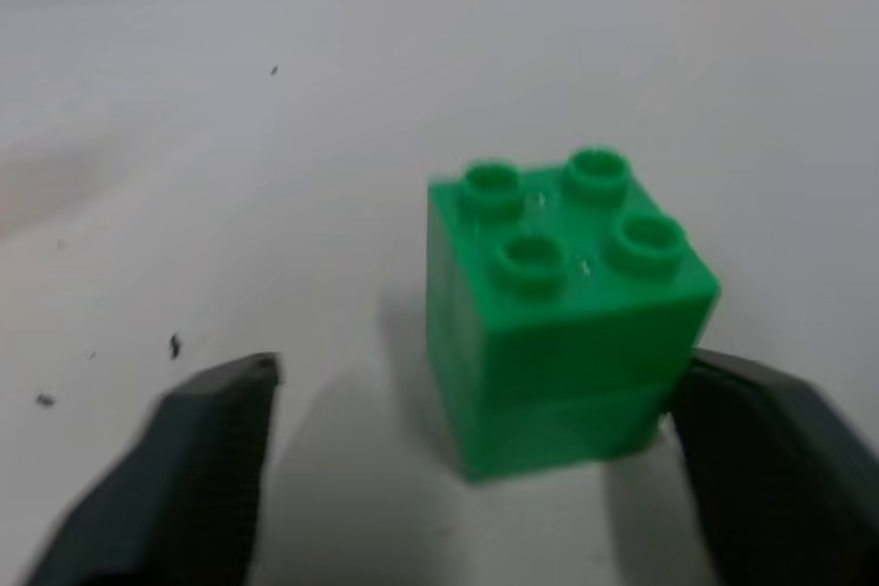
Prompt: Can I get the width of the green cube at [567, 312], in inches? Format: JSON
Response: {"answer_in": 1.8}

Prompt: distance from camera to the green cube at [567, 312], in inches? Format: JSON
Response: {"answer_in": 3.0}

